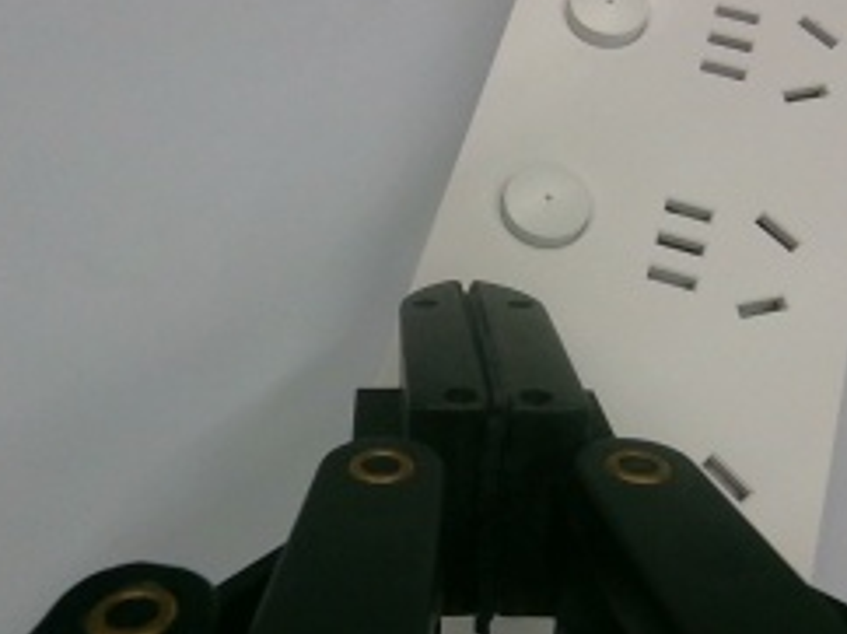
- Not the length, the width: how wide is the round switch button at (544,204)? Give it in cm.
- 1.5 centimetres.
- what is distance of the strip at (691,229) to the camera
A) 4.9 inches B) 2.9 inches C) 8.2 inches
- A)
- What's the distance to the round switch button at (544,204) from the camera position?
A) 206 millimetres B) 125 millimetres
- B)
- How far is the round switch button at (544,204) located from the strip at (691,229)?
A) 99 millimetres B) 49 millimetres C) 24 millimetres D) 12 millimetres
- C)
